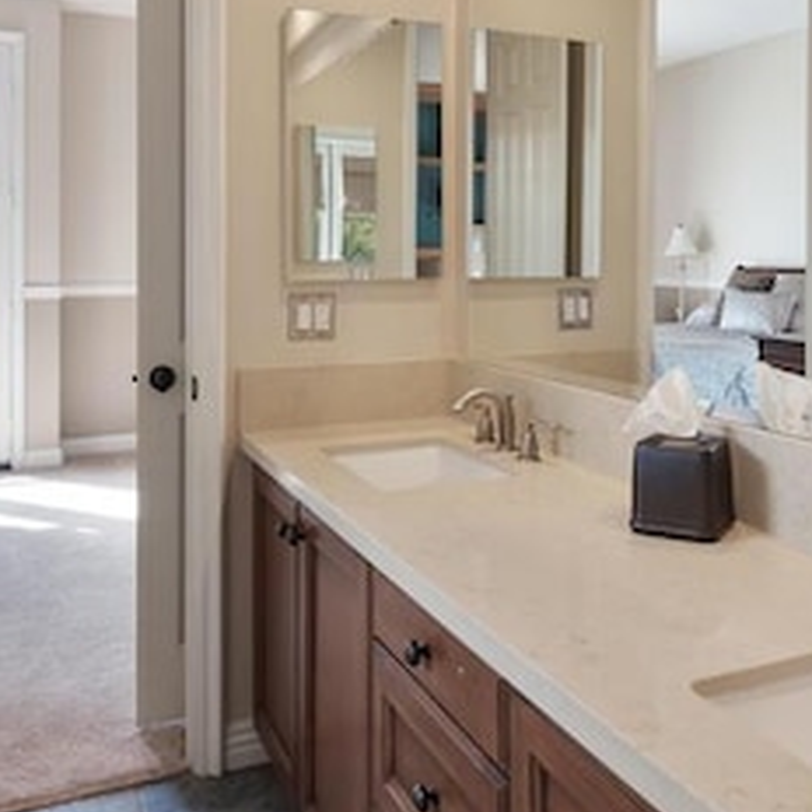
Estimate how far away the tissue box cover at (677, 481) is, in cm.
155.5
